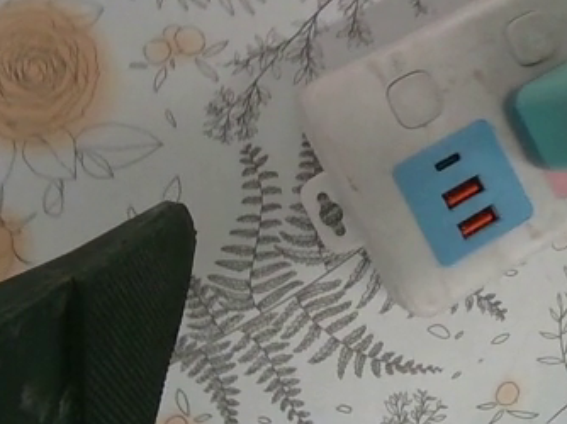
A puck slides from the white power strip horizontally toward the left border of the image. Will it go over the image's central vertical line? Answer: Yes
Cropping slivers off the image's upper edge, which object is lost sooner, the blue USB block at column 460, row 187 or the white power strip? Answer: The white power strip
